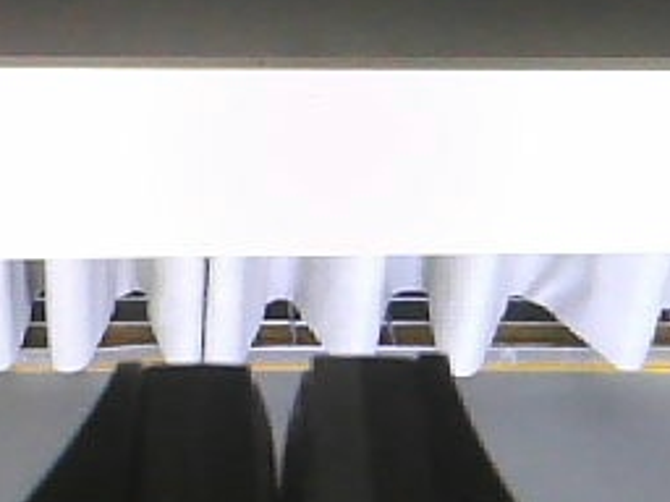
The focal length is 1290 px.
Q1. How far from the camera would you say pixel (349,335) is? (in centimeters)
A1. Roughly 125.8 cm.

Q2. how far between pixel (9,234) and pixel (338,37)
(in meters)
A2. Approximately 0.080 m.

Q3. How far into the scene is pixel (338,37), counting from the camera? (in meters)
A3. 0.270 m or so.

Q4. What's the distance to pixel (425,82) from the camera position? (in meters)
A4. Looks like 0.271 m.

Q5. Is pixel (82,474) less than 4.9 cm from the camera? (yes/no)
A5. No

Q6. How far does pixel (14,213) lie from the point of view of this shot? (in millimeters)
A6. I'd say 254 mm.

